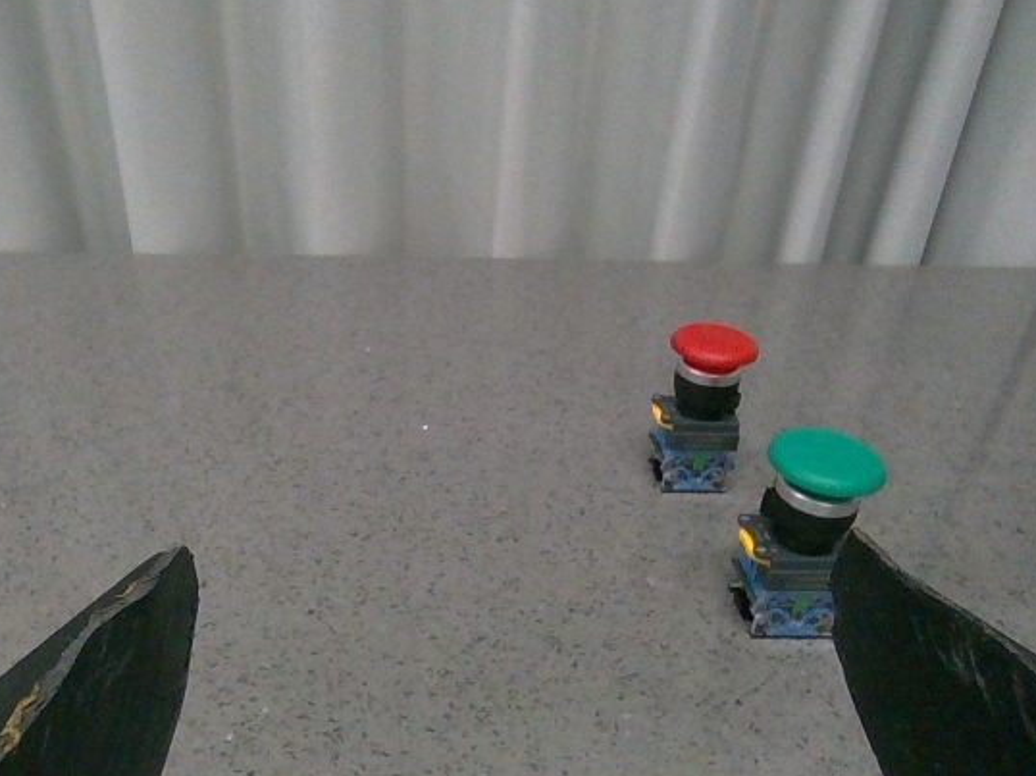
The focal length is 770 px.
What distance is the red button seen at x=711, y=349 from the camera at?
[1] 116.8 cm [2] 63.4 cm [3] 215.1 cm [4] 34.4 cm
4

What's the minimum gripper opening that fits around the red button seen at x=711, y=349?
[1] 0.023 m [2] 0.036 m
2

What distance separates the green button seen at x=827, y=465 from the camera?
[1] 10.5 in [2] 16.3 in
1

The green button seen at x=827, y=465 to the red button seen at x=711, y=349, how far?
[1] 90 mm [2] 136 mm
1

